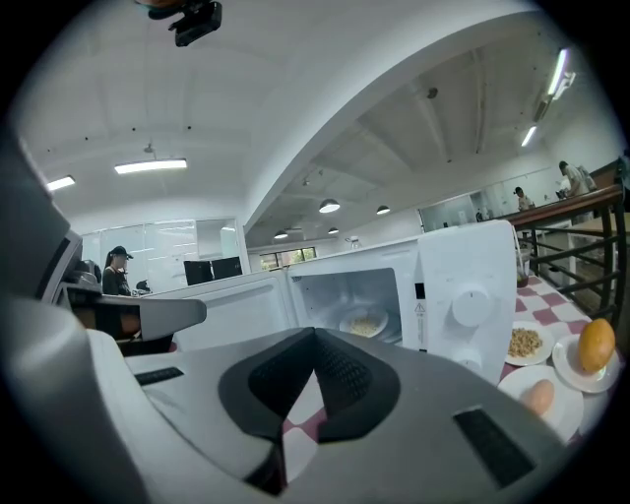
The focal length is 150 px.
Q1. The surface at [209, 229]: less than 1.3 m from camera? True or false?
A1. False

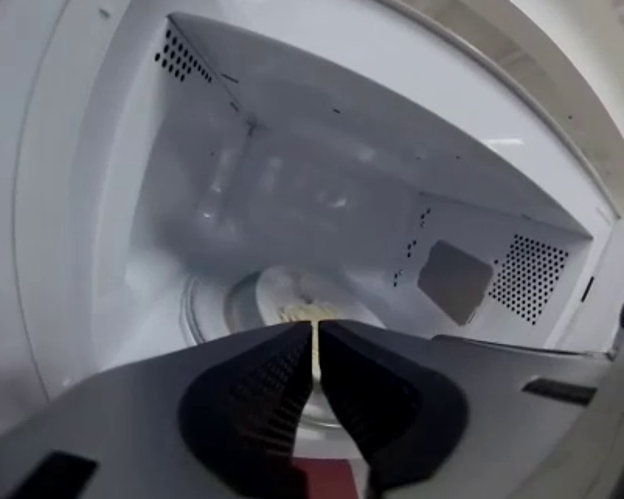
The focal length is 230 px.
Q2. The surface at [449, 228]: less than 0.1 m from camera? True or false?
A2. False

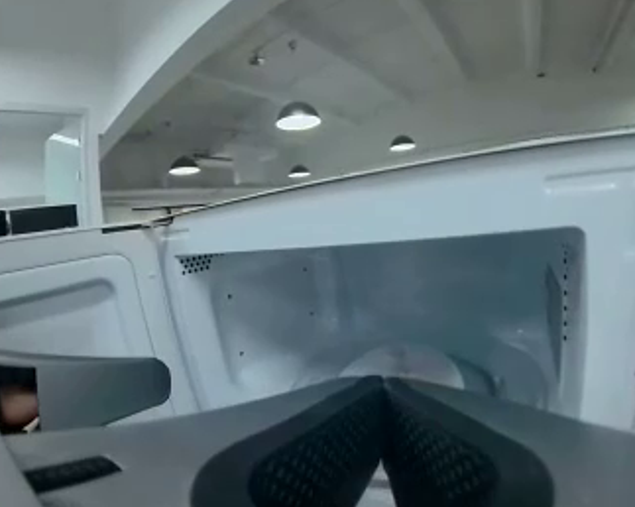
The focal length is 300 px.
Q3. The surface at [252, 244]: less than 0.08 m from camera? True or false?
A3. False

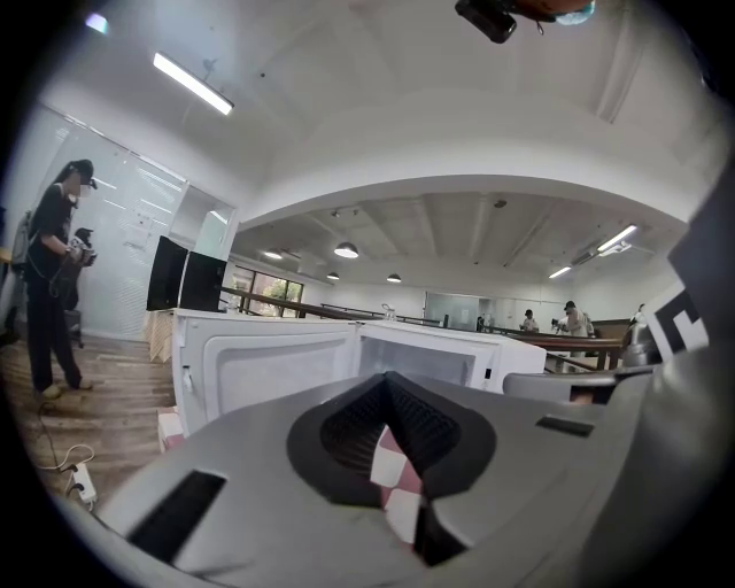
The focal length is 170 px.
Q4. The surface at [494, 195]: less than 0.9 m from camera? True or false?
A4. False

